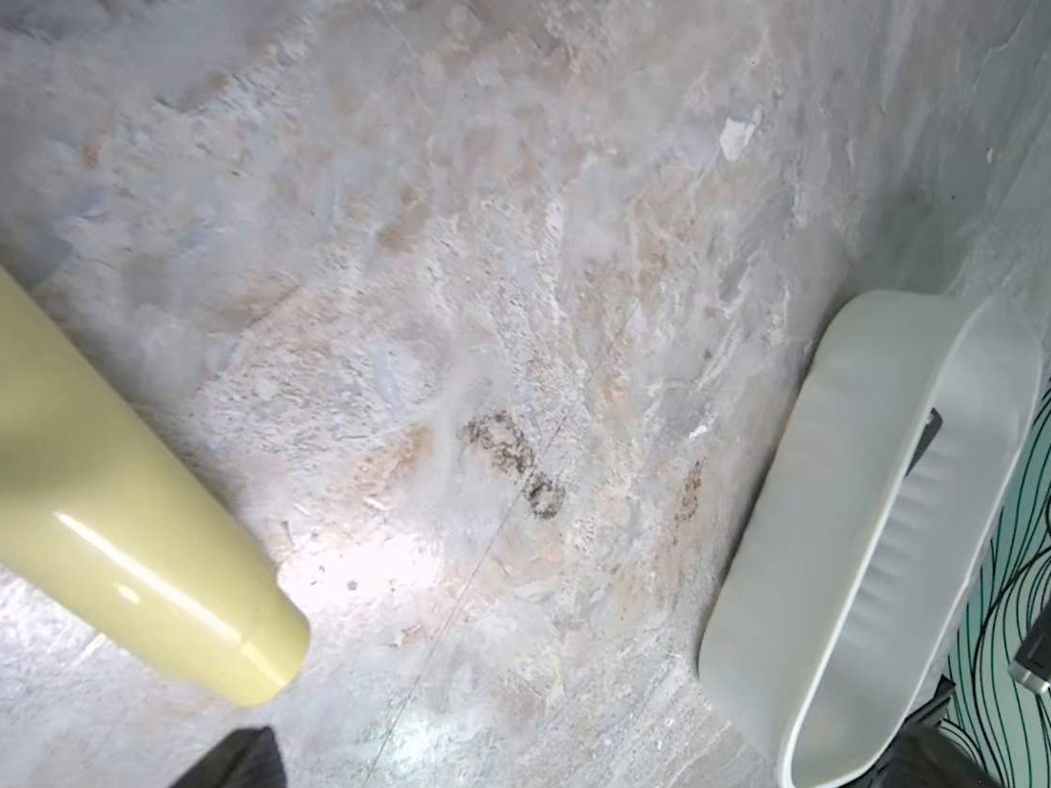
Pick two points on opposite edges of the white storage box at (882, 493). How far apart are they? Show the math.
Physical span: about 20.9 cm
Opposite edges: (775, 771), (958, 299)
Span in the image = sqrt((958 - 775)^2 + (771 - 299)^2) = 506 px
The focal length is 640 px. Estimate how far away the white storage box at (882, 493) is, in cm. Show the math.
Depth = focal length * physical span / span in the image = 640 * 20.9 / 506 = 26.4 cm
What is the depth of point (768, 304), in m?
0.29
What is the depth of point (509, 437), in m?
0.21
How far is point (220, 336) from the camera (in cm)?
14.9
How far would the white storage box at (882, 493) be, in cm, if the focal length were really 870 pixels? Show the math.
Depth = focal length * physical span / span in the image = 870 * 20.9 / 506 = 35.9 cm
